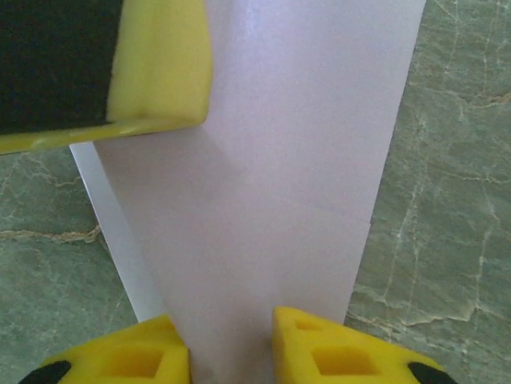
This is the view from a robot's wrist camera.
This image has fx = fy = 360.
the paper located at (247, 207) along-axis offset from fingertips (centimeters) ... 2.2
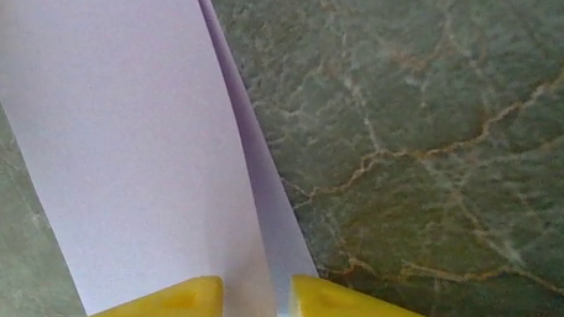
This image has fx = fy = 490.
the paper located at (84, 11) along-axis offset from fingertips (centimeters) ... 3.8
